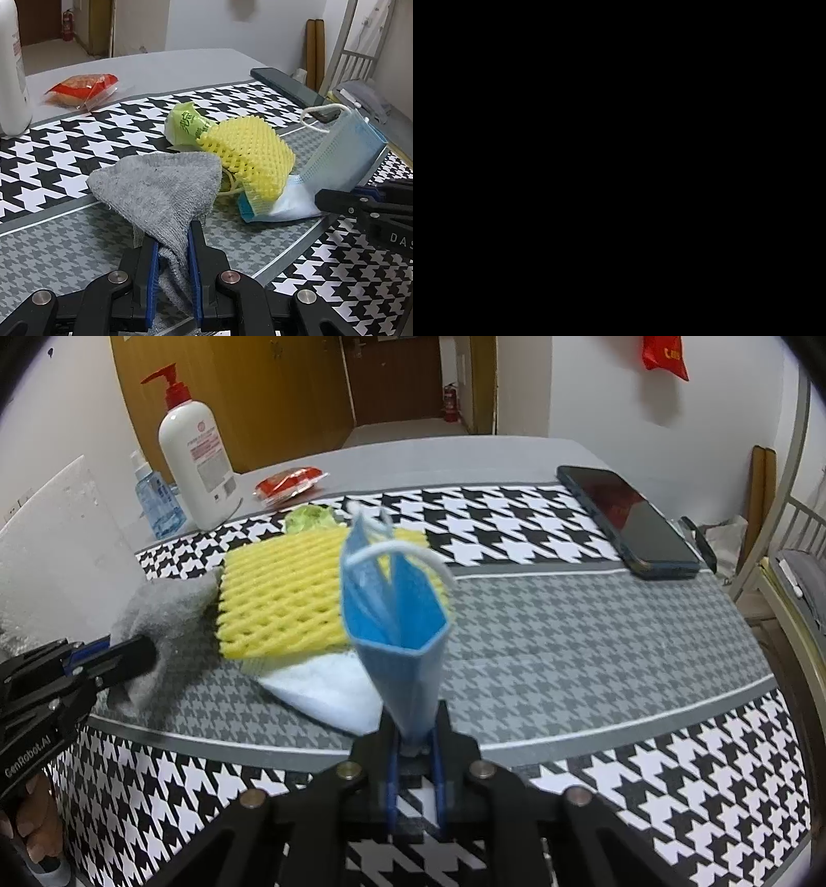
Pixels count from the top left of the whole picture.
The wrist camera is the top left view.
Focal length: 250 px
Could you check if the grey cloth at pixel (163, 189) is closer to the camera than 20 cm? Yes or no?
Yes
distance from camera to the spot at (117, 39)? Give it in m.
1.691 m
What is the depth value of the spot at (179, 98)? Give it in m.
0.310 m
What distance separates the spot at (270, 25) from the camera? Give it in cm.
156.2 cm
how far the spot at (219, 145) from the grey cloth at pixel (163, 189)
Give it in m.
0.057 m
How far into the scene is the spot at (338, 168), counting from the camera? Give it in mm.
181 mm
